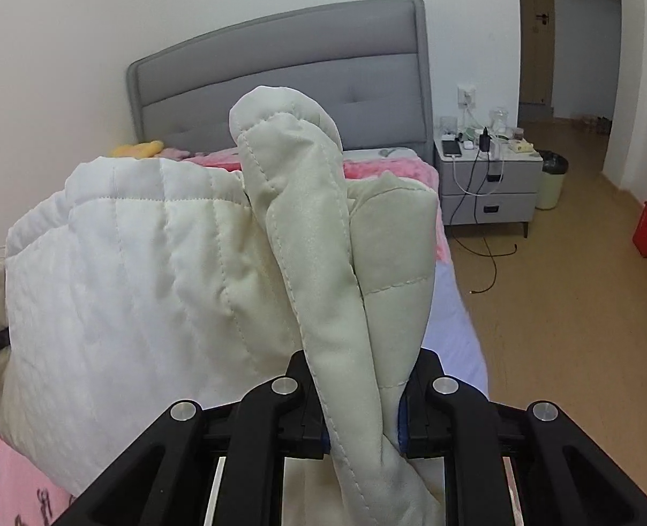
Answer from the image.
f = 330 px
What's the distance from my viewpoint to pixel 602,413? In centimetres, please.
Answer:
70.8 centimetres.
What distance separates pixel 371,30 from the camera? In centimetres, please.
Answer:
111.9 centimetres.
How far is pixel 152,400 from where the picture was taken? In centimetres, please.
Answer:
14.8 centimetres.
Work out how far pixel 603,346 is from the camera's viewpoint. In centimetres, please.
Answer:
87.6 centimetres.
